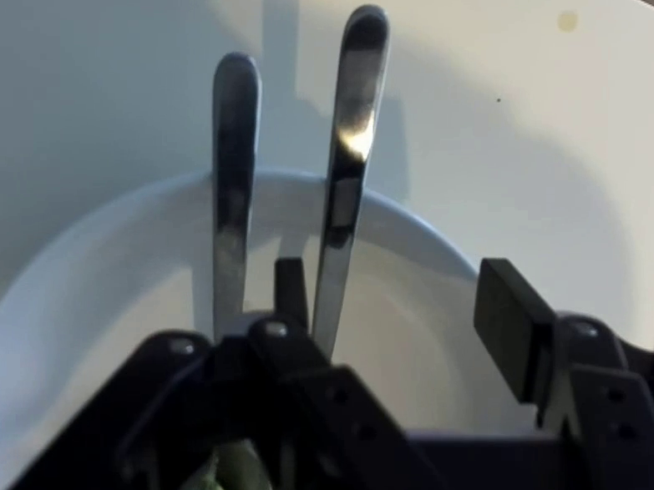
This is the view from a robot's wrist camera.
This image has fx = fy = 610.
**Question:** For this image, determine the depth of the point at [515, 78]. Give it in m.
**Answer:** 0.251 m, roughly.

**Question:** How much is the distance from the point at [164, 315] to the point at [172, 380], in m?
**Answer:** 0.119 m or so.

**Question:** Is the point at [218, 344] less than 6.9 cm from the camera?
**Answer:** No.

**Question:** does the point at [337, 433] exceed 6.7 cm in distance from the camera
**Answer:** Yes.

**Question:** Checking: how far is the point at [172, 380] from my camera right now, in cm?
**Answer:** Depth: 10.6 cm.

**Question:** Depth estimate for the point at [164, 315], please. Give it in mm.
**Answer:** 220 mm from the camera.

